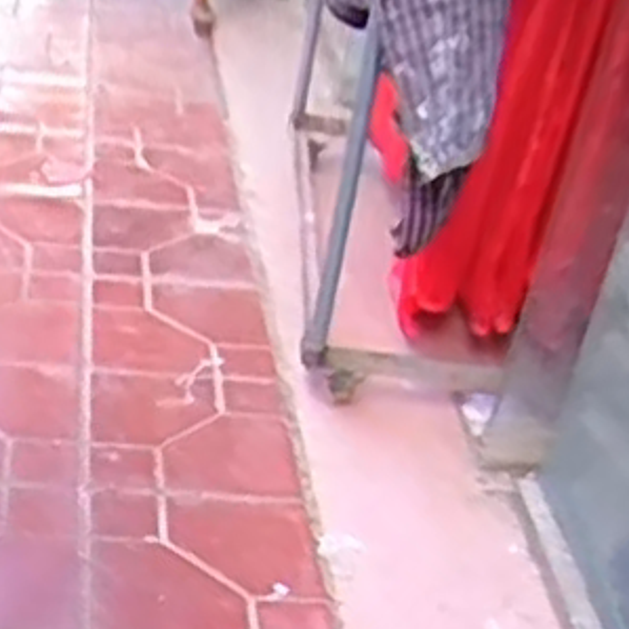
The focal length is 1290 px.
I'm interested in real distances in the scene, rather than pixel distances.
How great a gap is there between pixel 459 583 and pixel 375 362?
0.39 meters

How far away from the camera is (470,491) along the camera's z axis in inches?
73.71

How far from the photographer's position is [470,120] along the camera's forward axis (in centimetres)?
168.8

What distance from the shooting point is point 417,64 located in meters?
1.67

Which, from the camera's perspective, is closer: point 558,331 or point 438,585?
point 438,585

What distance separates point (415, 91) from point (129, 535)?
66.3cm

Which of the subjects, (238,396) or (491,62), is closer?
(491,62)

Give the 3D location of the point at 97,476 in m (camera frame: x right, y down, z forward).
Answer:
(-0.290, 0.217, 1.711)

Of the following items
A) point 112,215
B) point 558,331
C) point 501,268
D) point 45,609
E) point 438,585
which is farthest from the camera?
point 112,215

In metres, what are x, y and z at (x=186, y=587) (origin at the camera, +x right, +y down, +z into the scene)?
(-0.154, 0.329, 1.534)

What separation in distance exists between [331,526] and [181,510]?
200mm

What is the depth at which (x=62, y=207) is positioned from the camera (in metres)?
2.47

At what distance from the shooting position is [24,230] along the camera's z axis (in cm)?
235.1

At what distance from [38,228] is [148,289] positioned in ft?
0.86

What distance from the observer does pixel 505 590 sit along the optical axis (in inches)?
63.83

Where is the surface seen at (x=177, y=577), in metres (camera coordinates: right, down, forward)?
(-0.165, 0.318, 1.542)

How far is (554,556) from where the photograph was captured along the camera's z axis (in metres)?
1.66

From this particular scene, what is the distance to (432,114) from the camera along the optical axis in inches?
66.11

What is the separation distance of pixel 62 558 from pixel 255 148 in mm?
1462

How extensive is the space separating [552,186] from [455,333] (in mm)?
315

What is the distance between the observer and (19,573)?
152.4cm

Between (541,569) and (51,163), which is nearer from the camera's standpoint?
(541,569)

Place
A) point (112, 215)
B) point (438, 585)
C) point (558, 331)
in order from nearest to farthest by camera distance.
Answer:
point (438, 585)
point (558, 331)
point (112, 215)
